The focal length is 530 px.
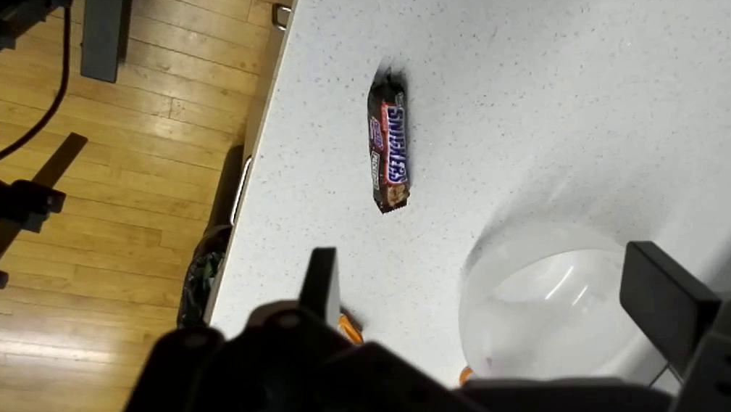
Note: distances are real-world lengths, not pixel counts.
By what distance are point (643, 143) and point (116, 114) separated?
1.261 meters

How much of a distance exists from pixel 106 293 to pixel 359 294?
4.599 feet

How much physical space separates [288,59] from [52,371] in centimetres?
186.9

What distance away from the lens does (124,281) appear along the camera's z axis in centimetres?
168.6

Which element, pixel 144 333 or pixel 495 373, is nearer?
pixel 495 373

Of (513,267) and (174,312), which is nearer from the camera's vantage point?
(513,267)

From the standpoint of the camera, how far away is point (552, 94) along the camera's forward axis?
18.67 inches

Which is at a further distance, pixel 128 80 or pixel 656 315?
pixel 128 80

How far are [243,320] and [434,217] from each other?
228mm

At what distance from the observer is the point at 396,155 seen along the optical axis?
17.79 inches

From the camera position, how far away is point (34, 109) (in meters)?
1.334

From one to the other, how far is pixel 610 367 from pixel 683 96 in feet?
1.283

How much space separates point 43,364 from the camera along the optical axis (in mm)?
1821

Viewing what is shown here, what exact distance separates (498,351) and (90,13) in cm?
103.7

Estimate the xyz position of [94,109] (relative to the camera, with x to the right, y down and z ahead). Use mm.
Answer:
(-680, -241, 1359)

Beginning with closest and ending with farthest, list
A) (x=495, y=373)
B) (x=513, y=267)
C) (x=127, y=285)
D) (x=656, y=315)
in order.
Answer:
1. (x=656, y=315)
2. (x=513, y=267)
3. (x=495, y=373)
4. (x=127, y=285)

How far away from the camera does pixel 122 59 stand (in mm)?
1231

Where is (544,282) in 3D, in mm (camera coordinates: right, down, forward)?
(203, 87, 597)

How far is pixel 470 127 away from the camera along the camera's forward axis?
48.1cm

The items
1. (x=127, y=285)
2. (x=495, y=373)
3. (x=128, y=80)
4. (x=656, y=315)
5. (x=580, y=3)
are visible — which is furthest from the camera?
(x=127, y=285)

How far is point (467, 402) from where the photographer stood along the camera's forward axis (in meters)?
0.083

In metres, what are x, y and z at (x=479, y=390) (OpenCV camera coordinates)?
(0.021, 0.034, 0.098)

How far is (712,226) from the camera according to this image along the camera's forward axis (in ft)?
1.965
